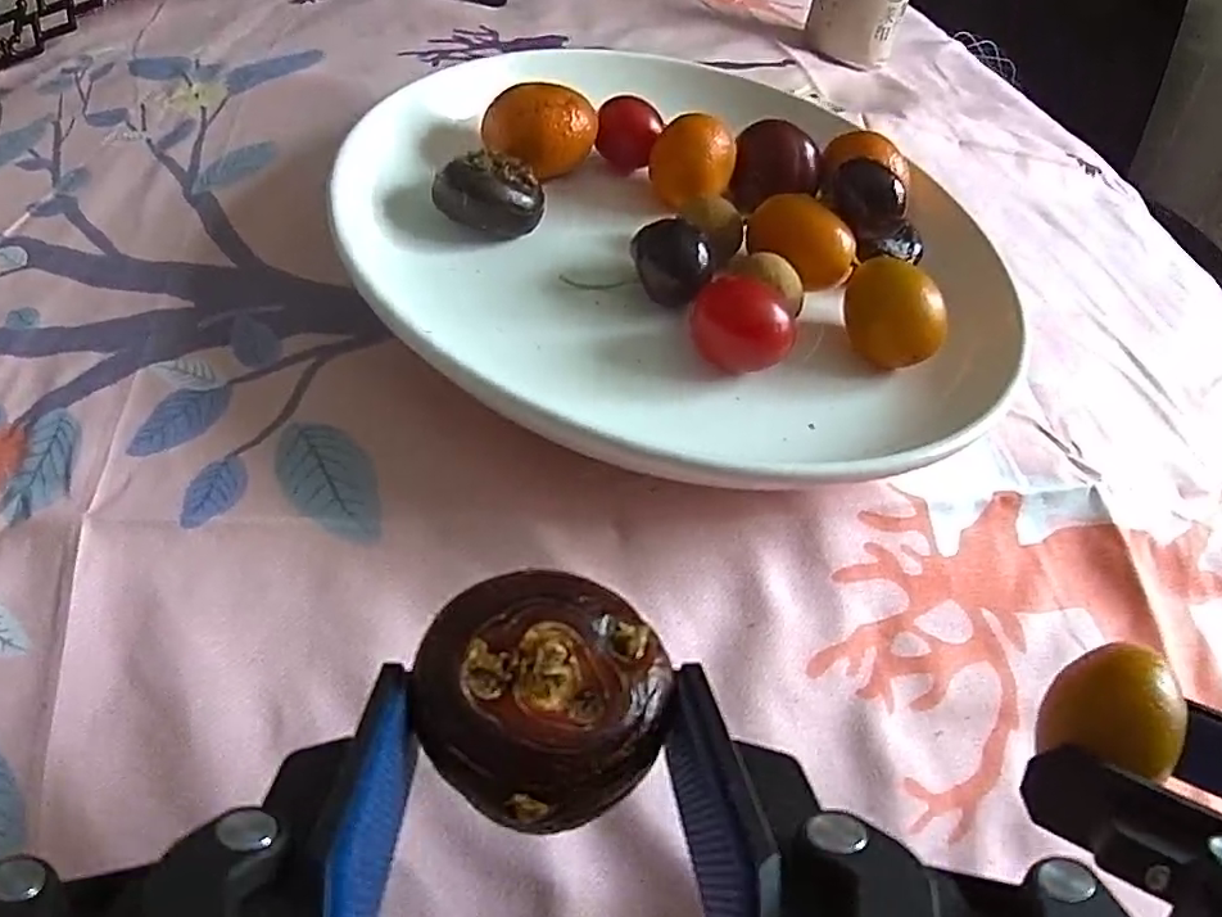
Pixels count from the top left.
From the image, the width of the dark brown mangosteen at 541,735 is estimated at 4.0 centimetres.
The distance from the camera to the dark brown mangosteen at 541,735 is 10.7 centimetres.
